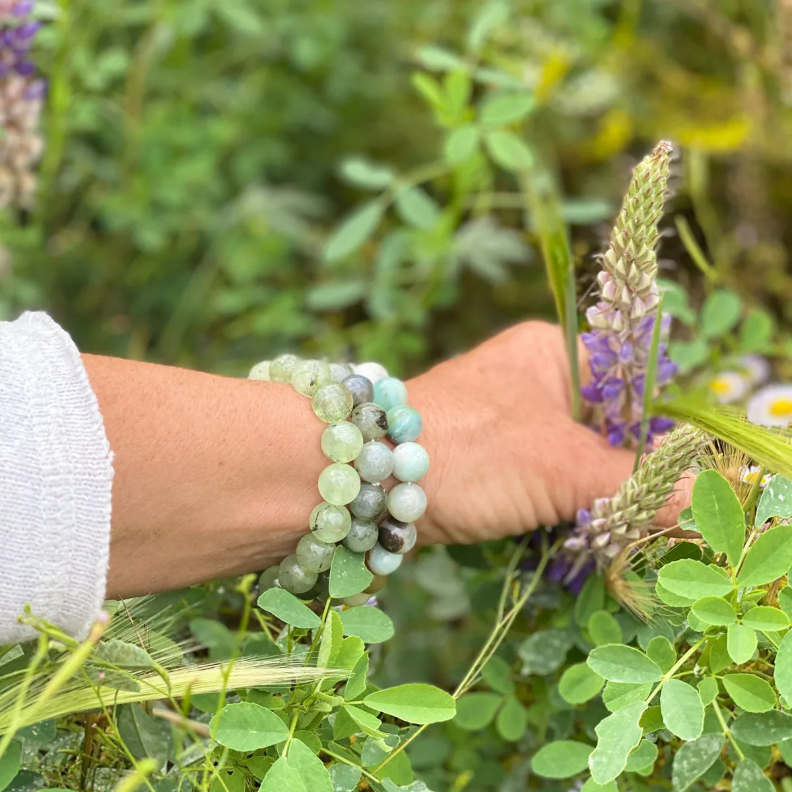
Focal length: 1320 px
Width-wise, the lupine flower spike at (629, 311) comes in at 0.024 m.
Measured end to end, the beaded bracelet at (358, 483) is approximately 0.070 m.
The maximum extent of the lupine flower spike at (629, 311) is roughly 0.090 m.
